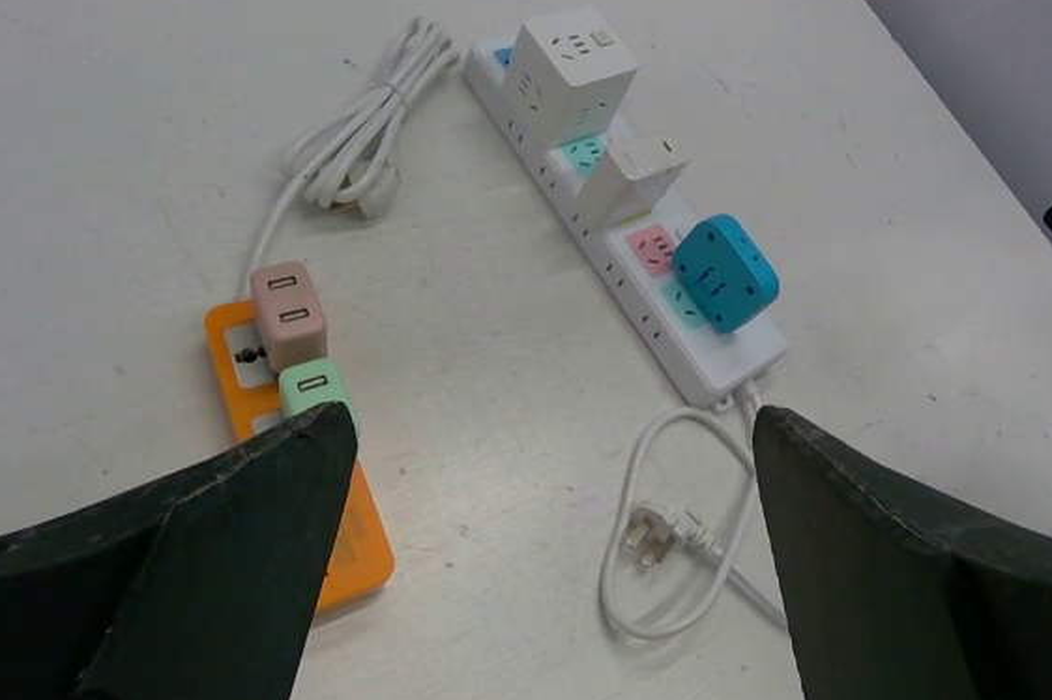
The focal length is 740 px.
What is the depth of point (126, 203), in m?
0.407
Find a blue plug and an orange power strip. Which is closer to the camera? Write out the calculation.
Blue plug: pixel (723, 266), depth: about 44.6 cm
Orange power strip: pixel (360, 562), depth: about 33.7 cm
Comparison: 33.7 < 44.6
Answer: orange power strip
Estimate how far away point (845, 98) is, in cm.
70.3
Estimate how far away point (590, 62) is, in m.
0.460
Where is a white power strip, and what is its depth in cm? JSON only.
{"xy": [710, 362], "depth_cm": 46.1}
